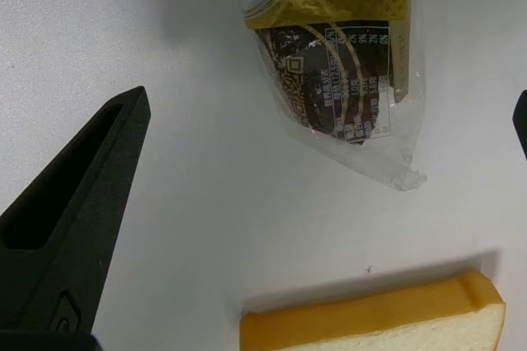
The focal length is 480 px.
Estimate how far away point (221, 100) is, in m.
0.156
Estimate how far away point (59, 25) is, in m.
0.138
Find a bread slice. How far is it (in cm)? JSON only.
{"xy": [417, 332], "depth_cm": 19.7}
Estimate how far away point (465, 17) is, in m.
0.156
